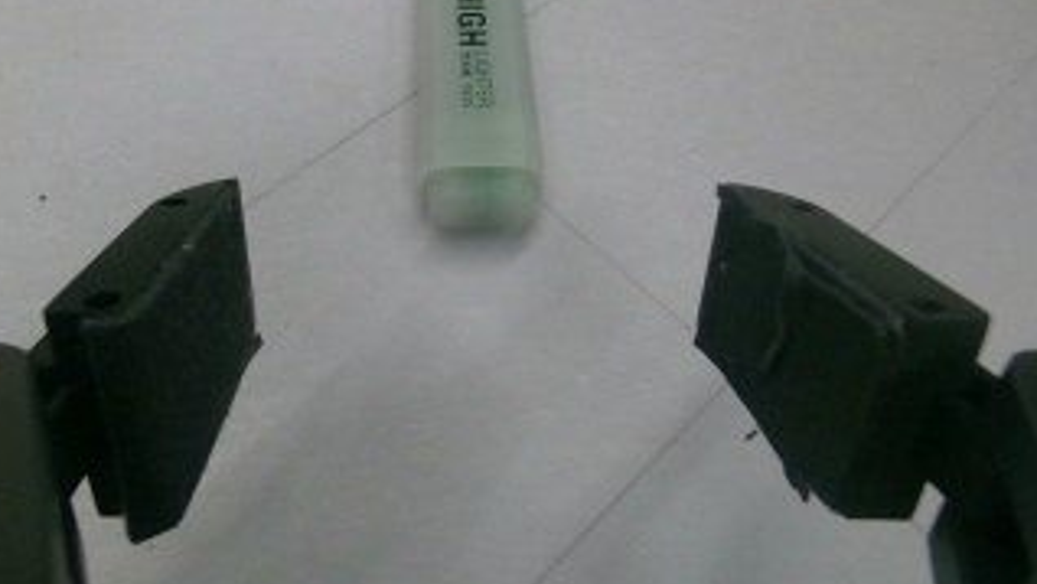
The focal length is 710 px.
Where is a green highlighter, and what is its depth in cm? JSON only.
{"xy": [480, 73], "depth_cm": 15.1}
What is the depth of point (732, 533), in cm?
12.2
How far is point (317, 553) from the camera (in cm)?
11.9
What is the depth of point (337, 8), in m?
0.178
